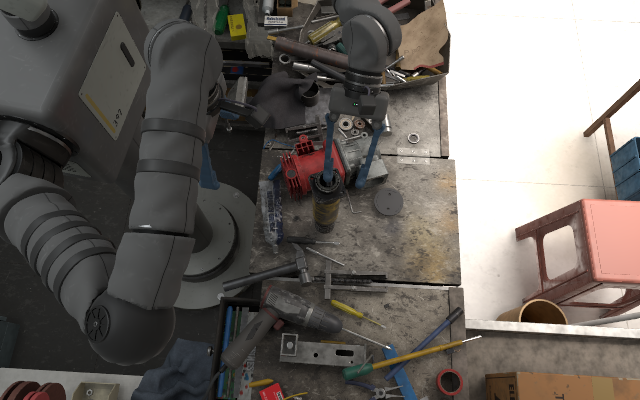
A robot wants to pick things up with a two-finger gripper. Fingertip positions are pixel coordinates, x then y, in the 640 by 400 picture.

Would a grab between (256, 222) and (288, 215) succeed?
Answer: Yes

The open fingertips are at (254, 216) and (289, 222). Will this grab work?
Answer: Yes

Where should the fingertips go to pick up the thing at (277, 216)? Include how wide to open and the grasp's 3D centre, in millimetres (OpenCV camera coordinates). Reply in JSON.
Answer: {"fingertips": [[257, 226], [288, 220]], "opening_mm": 76, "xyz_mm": [-115, 58, 1181]}

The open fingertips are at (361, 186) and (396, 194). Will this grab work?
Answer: No

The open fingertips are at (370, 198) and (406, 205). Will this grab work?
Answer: Yes

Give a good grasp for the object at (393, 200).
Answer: [[372, 195], [405, 209]]

